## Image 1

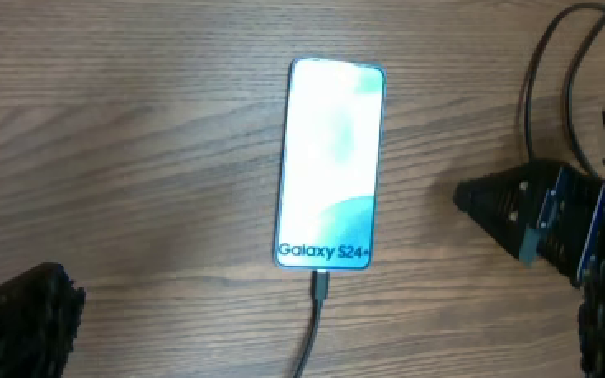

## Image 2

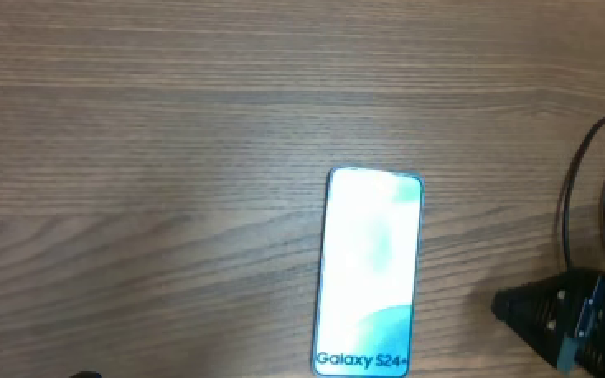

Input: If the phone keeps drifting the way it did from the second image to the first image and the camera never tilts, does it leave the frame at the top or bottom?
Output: top
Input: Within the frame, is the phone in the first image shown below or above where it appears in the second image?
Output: above
